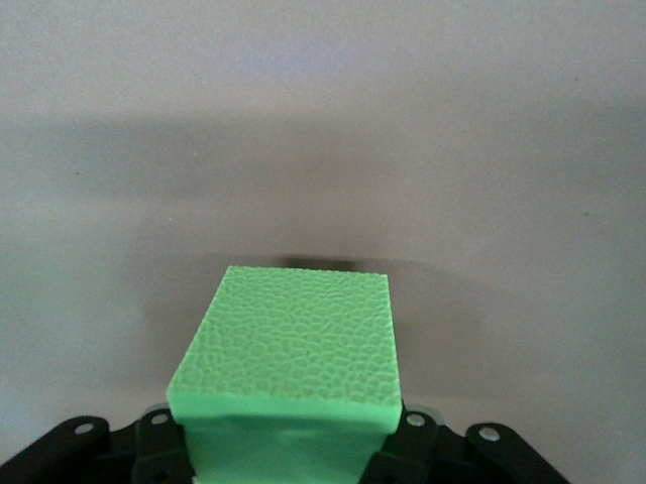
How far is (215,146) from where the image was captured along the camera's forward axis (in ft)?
0.506

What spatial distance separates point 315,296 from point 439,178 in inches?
2.67

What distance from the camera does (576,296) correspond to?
17.2cm

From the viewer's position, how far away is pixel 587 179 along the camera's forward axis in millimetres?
148

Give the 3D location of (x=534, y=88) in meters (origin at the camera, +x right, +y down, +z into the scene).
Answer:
(0.072, -0.055, 0.135)

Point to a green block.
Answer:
(293, 353)

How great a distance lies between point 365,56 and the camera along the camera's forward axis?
0.134m

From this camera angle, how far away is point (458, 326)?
0.186 m

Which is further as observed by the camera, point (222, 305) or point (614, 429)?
point (614, 429)

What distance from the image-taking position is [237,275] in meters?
0.140

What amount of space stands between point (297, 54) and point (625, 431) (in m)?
0.250

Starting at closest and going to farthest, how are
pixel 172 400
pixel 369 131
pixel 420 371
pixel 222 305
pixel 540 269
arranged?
pixel 172 400 < pixel 222 305 < pixel 369 131 < pixel 540 269 < pixel 420 371

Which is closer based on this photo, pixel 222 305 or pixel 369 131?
pixel 222 305

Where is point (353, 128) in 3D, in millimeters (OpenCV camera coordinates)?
(10, -44, 146)

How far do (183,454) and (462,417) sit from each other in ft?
0.566

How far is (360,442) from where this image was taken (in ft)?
0.339

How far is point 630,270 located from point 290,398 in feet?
0.510

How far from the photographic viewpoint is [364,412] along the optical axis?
3.87 inches
